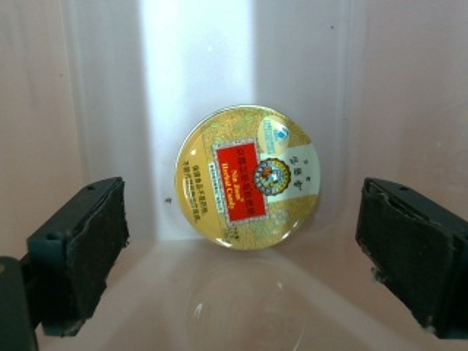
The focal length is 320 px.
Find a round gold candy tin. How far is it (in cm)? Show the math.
Pixel: (246, 170)
Endpoints: (176, 177), (319, 177)
Span in the image = 319 - 176 = 143 px
True span: about 6.8 cm
Distance from the camera = focal length * true span / span in the image = 320 * 6.8 / 143 = 15.2 cm
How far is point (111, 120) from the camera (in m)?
0.166
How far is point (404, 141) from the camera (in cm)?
17.1
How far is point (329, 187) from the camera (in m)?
0.175
